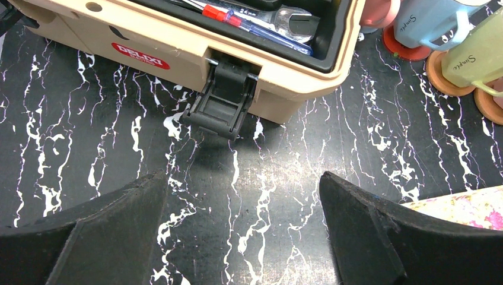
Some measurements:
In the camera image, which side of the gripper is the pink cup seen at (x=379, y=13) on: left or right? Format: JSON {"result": "right"}
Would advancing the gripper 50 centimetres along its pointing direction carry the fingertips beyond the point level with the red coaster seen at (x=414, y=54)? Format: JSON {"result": true}
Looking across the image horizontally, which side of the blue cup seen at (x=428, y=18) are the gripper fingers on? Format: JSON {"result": "left"}
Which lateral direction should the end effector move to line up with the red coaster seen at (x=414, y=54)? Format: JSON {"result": "right"}
